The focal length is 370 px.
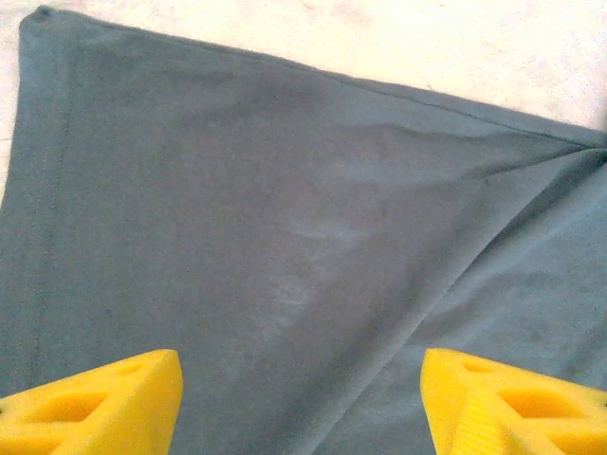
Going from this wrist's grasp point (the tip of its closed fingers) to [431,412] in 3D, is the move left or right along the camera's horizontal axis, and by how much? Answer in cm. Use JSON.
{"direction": "right", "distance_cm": 3.1}

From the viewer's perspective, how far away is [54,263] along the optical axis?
17.2 cm

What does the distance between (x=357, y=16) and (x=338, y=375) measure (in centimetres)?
20.9

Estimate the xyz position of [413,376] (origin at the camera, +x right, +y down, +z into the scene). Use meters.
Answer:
(0.066, 0.085, 0.212)

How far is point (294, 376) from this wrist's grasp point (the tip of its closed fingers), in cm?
11.1

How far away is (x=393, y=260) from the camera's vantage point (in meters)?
0.216

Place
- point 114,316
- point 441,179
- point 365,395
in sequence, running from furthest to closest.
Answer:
point 441,179, point 365,395, point 114,316

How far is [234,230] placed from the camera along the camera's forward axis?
194 millimetres

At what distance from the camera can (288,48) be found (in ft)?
0.686

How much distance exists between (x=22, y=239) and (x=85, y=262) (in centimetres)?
2.9

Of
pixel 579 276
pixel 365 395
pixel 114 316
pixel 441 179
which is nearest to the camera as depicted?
pixel 114 316

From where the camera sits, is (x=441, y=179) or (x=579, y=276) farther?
(x=579, y=276)

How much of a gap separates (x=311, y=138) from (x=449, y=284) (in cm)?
11.9

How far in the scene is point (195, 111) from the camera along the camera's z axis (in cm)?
19.4

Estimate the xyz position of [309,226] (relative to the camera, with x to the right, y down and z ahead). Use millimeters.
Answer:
(6, -2, 205)

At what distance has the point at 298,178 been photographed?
0.673 ft

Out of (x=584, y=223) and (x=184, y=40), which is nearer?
(x=184, y=40)

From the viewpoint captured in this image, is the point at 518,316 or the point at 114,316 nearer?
the point at 114,316

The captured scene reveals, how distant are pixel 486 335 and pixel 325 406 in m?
0.109

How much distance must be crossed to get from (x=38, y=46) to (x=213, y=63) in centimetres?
8.2

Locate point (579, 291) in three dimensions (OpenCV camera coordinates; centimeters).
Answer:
(19.0, 4.2, 24.9)

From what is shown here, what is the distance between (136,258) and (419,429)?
18.2 centimetres

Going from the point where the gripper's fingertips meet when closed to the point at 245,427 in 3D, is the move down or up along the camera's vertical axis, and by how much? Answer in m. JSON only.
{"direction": "down", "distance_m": 0.065}

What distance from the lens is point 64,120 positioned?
178 millimetres

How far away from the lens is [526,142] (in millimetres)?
247

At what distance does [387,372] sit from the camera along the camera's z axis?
0.686ft

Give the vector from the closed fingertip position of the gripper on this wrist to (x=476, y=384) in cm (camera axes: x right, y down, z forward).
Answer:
(3.3, -0.5, -2.2)
